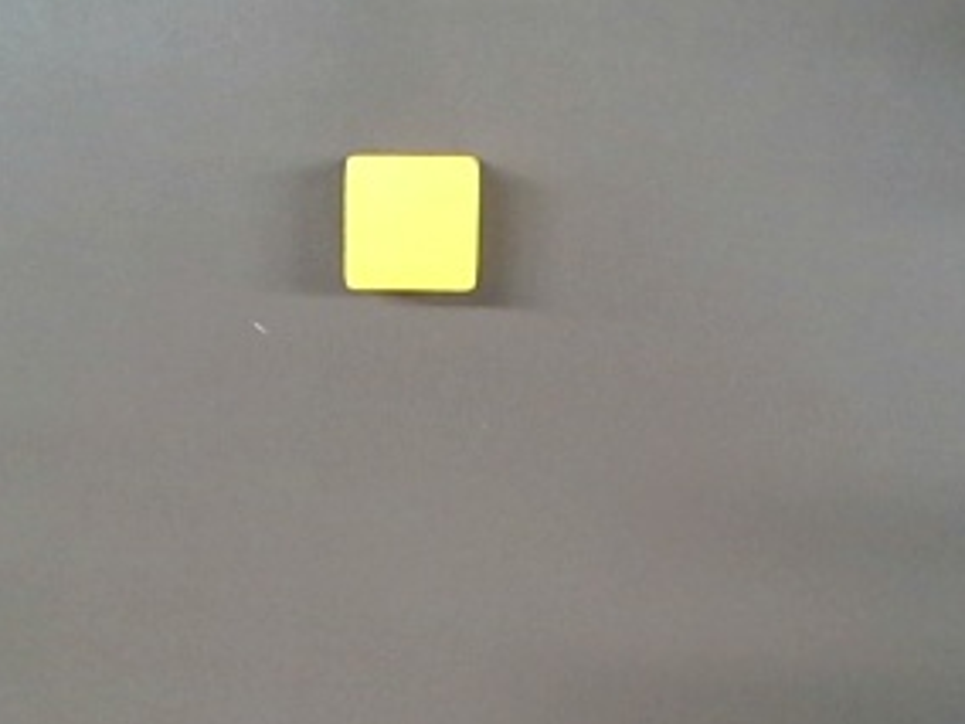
Q1. Jaw opening for the small yellow block?
A1. 4.9 cm

